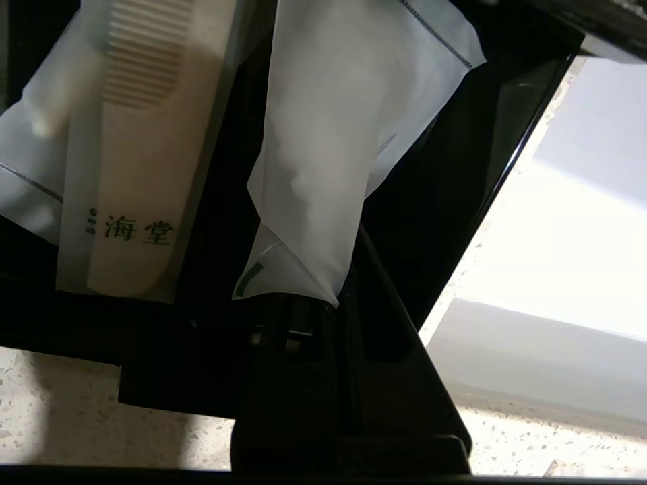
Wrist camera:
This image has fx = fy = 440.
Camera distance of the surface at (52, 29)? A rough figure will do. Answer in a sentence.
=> It's 11 cm away.
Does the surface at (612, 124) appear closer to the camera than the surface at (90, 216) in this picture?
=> No
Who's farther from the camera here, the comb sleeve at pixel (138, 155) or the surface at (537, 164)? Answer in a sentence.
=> The surface at (537, 164) is the farther one.
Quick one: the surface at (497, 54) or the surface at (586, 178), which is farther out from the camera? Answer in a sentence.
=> I think the surface at (586, 178).
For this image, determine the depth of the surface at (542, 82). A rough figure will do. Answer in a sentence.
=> It's 11 cm away.
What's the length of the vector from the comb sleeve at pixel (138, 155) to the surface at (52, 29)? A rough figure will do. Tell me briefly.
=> Roughly 4 cm.
